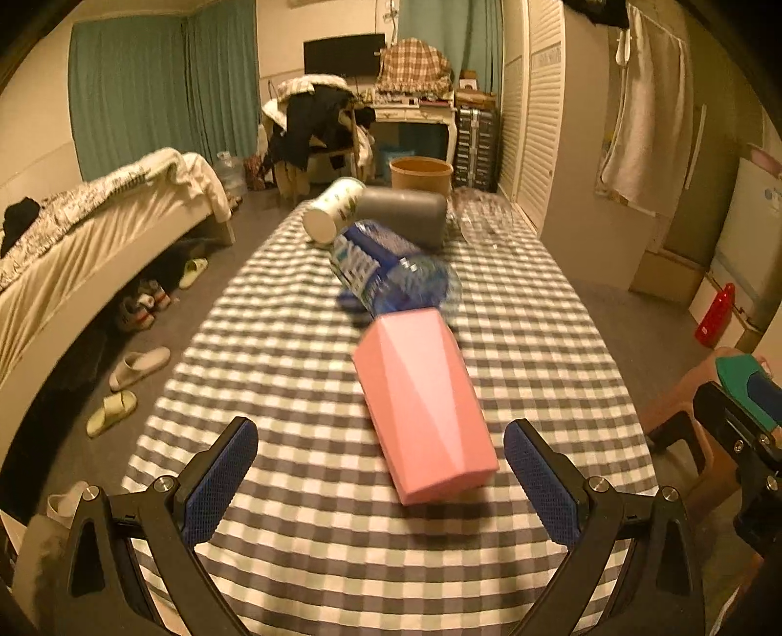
If rows were numbered upward starting from the bottom edge, which of the pink cup located at [424, 409] or the grey cylinder located at [414, 215] would be in a higher-numbered row?
(a) the grey cylinder
(b) the pink cup
-> (a) the grey cylinder
Treating the picture as a map oriented with south at the top, which is further south: the pink cup located at [424, 409] or the blue-labelled bottle located at [389, 274]?
(a) the pink cup
(b) the blue-labelled bottle
-> (b) the blue-labelled bottle
Suppose one were moved onto the camera's line of sight to the other, both keeping their distances. Which of the pink cup located at [424, 409] or the blue-labelled bottle located at [389, 274] would do the blocking?
(a) the pink cup
(b) the blue-labelled bottle
-> (a) the pink cup
Subtracting the camera distance of the blue-labelled bottle located at [389, 274] from that of the pink cup located at [424, 409], is the result positive or negative?
(a) negative
(b) positive
-> (a) negative
